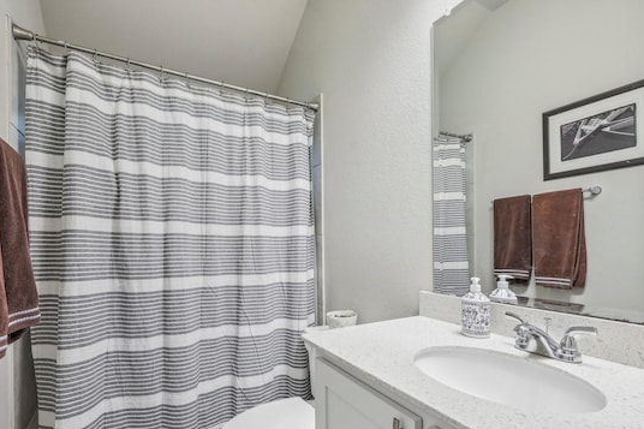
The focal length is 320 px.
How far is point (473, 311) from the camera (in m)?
1.000
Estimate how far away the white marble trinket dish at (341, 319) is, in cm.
161.7
